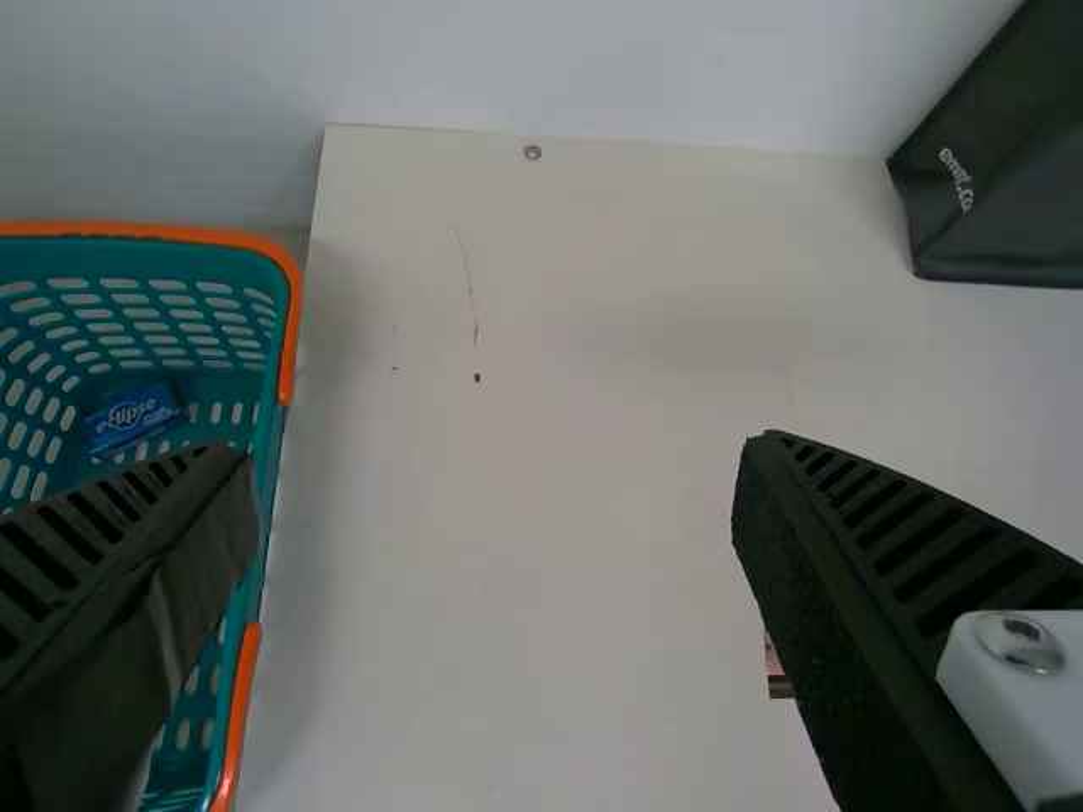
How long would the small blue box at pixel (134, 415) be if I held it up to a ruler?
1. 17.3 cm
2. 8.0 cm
2
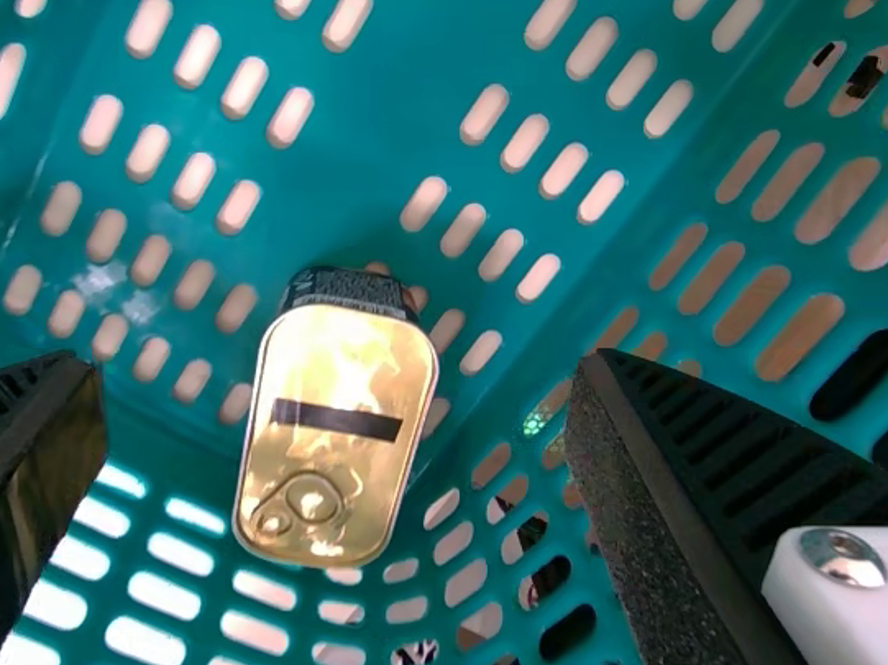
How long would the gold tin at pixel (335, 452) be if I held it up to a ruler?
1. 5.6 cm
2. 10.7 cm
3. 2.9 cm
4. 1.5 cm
2
